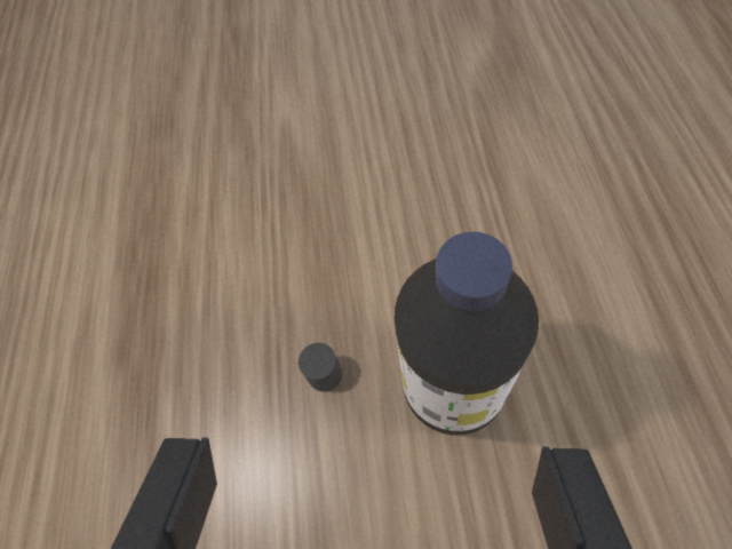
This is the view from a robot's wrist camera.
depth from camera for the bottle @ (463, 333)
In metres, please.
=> Looks like 0.224 metres.
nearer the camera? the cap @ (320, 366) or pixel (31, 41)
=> I'd say the cap @ (320, 366).
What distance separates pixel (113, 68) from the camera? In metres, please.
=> It's about 0.551 metres away.
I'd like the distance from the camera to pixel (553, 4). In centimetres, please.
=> Roughly 52.8 centimetres from the viewpoint.
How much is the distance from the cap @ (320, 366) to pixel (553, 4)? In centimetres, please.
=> Looks like 44.2 centimetres.
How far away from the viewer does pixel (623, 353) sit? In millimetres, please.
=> About 356 millimetres from the camera.
